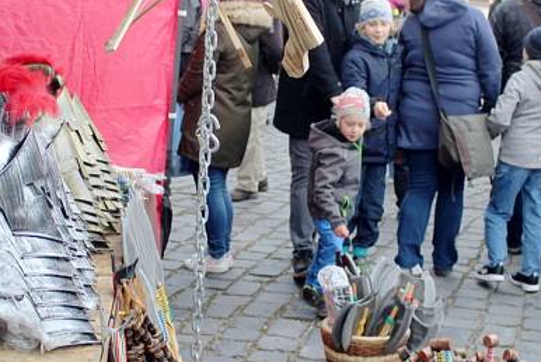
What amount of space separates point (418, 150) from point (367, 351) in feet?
5.88

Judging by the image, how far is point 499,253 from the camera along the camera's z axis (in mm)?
5615

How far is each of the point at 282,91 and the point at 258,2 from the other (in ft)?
2.21

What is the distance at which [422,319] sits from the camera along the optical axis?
4.01m

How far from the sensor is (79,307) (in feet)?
6.96

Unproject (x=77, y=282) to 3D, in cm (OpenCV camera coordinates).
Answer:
(-43, 23, 215)

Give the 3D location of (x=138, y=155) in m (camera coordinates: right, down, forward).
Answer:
(-0.70, -0.14, 5.13)

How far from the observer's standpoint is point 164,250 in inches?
227

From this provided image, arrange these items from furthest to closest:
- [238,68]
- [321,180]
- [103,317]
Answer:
[238,68] → [321,180] → [103,317]

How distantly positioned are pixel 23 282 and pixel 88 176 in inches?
31.1

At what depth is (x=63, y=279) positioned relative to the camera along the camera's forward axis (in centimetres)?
212

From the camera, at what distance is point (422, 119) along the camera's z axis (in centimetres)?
529

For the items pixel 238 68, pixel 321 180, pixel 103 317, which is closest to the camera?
pixel 103 317

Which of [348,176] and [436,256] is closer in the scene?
[348,176]

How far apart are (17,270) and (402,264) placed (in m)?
3.59

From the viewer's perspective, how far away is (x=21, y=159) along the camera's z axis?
7.09 ft

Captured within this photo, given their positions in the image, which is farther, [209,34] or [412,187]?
[412,187]

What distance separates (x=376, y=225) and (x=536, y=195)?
928mm

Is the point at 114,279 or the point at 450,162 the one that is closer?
the point at 114,279

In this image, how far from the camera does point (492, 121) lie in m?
5.30

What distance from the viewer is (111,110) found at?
507 cm

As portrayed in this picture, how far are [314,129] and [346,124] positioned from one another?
0.22 m

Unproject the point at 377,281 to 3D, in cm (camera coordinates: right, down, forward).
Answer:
(44, 42, 399)
